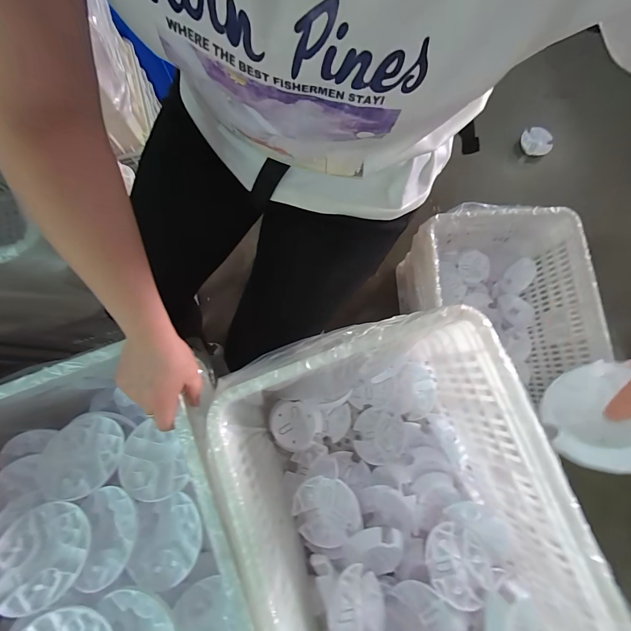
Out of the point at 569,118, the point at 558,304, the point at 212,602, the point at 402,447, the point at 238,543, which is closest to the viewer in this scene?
the point at 238,543

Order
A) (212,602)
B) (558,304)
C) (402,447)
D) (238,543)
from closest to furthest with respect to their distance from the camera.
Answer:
1. (238,543)
2. (212,602)
3. (402,447)
4. (558,304)

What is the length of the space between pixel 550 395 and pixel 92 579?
566 mm

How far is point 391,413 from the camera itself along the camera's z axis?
0.63 metres

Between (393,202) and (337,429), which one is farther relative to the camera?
(337,429)

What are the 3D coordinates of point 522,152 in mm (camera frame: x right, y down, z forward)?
(715, -565, 1120)

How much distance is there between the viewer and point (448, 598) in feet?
1.53

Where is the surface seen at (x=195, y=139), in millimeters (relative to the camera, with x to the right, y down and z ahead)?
(-165, -242, 445)

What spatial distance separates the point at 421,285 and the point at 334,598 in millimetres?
615

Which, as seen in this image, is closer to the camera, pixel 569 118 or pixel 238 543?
pixel 238 543

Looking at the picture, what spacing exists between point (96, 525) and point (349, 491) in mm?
357

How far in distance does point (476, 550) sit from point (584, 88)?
1385mm

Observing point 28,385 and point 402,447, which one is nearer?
point 28,385

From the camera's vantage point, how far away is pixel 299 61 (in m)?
0.19

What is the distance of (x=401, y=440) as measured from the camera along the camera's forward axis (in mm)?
602

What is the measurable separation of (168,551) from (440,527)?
40.6 centimetres

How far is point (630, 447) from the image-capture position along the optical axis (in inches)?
11.11

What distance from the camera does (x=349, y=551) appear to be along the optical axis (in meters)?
0.52

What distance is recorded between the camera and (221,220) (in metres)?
0.49

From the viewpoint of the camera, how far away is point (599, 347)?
715 mm

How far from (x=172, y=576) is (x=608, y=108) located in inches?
64.19

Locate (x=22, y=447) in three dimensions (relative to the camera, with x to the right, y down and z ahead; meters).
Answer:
(-0.420, 0.189, 0.465)

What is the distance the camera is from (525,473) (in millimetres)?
423
